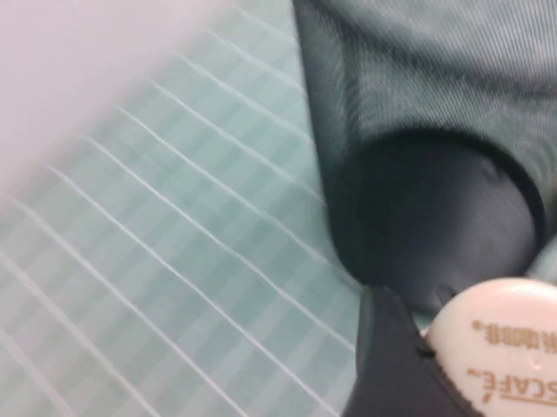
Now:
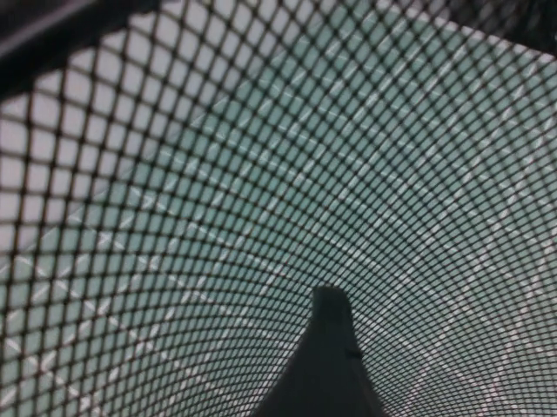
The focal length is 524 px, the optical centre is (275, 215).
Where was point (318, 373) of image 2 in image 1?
on the gripper
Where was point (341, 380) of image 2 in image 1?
on the gripper
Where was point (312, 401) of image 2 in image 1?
on the gripper
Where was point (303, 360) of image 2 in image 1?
on the gripper
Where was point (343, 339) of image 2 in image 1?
on the gripper
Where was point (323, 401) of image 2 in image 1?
on the gripper
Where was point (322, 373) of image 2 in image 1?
on the gripper
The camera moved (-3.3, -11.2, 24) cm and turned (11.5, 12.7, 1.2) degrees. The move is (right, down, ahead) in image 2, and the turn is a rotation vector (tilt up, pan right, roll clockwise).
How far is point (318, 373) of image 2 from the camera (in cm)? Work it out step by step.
Match in image 1: it moves with the camera, so can't triangulate
Estimated depth ~ 7.4 cm
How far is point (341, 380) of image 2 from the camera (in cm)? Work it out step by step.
Match in image 1: it moves with the camera, so can't triangulate
Estimated depth ~ 7.2 cm
